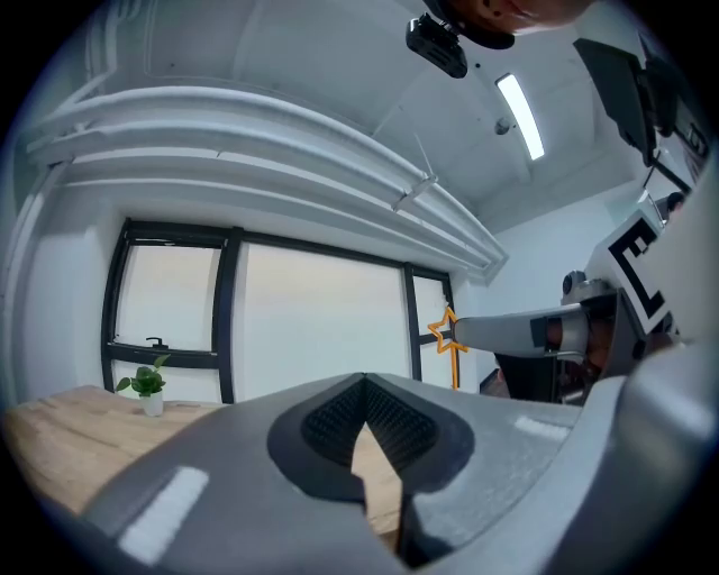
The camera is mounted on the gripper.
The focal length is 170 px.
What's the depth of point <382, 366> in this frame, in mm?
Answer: 1443 millimetres
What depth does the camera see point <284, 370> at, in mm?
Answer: 1027 millimetres
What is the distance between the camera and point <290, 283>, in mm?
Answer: 1184 millimetres
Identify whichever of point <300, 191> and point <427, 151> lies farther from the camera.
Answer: Point <427, 151>
